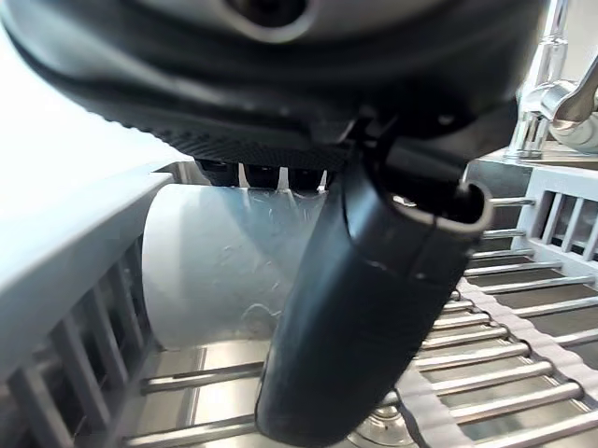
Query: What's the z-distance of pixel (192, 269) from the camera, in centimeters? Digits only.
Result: 9.4
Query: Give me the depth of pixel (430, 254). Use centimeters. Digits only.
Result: 4.9
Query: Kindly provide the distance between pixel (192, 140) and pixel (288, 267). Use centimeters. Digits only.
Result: 4.9
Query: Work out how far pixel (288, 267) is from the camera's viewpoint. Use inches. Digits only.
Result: 3.8
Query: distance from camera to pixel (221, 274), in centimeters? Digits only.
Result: 9.5
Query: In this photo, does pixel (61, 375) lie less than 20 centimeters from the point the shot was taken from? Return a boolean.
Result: True
